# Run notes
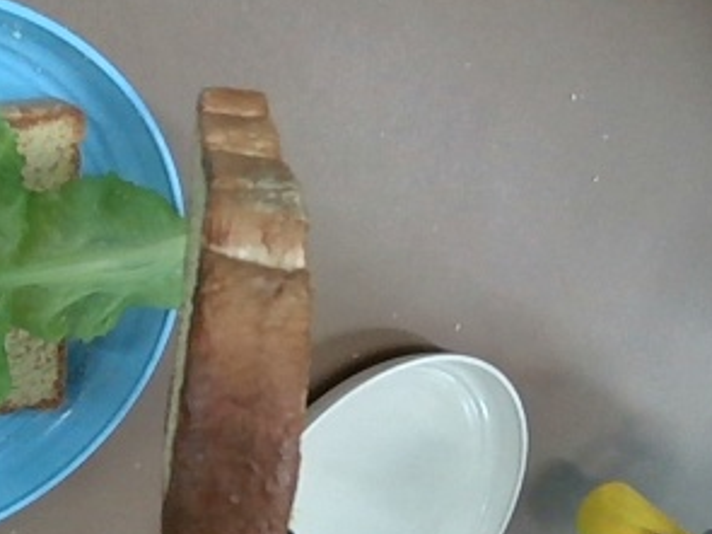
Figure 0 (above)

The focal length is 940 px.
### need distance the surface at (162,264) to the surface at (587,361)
37.9 cm

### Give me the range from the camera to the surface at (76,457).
35.5 cm

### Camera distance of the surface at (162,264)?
30.0 cm

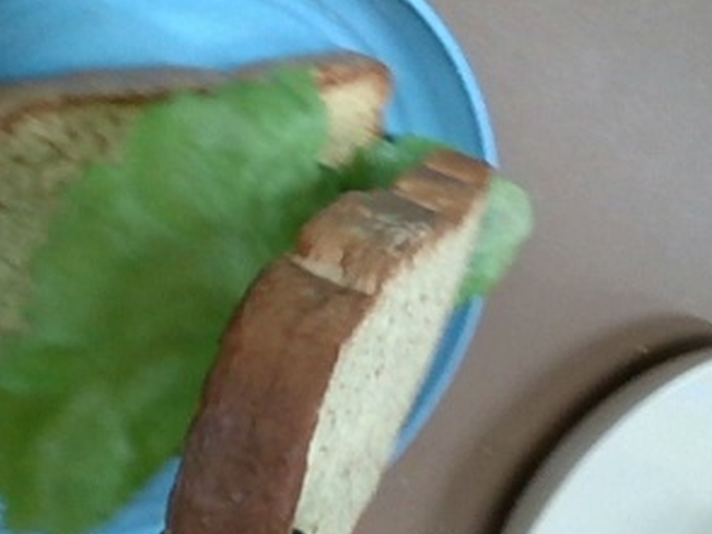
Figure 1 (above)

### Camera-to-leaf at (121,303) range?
17.4 cm

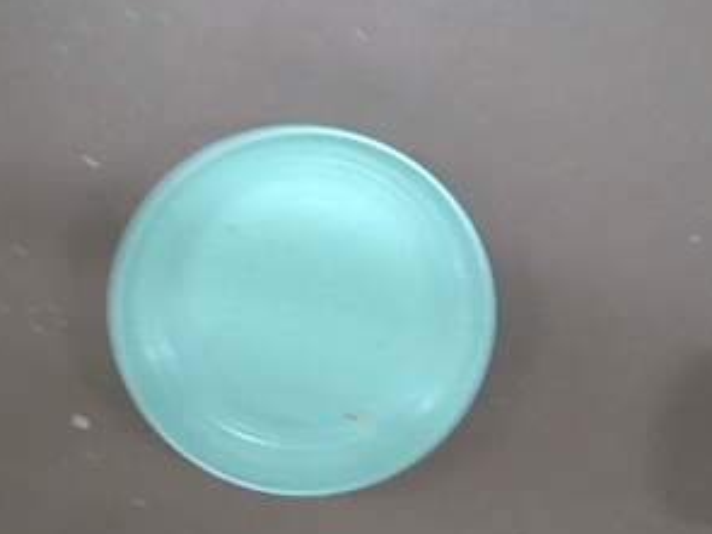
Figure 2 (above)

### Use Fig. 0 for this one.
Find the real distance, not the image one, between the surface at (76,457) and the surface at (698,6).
41.8 cm

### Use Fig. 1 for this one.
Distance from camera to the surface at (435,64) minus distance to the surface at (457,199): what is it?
8.1 cm

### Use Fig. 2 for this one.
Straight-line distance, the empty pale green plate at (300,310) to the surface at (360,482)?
10.0 cm

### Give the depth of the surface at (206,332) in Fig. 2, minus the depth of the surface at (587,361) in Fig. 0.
-10.5 cm

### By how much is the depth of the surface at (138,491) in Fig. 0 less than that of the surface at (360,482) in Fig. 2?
10.0 cm

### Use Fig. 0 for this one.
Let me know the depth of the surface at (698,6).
54.0 cm

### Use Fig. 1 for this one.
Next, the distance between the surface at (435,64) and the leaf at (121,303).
12.0 cm

